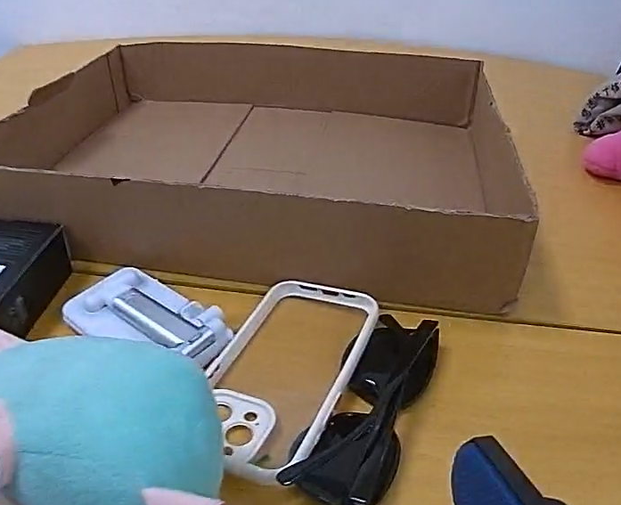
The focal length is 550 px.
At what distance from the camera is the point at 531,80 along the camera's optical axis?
2.893 feet

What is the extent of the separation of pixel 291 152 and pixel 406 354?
0.971 ft

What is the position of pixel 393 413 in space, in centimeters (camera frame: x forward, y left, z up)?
(27.2, -4.4, -8.2)

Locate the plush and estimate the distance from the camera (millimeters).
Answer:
(85, 442), 165 millimeters

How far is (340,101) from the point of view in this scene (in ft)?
2.078

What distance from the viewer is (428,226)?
330 mm

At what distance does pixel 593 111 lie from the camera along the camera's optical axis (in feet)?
2.139

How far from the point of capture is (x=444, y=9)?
978mm

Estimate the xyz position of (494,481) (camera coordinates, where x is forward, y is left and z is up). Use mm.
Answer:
(94, -36, -42)

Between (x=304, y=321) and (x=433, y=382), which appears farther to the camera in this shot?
(x=304, y=321)

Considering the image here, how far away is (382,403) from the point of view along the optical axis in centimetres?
26.7

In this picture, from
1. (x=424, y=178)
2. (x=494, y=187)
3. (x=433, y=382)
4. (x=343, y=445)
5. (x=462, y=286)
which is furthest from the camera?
(x=424, y=178)

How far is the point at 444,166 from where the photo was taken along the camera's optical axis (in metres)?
0.542

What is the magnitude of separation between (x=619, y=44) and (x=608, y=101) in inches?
18.63

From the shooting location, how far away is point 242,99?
652 mm

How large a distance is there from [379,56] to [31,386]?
51.9 cm

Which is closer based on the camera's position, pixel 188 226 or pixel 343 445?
pixel 343 445

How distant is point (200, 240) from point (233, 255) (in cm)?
2.4
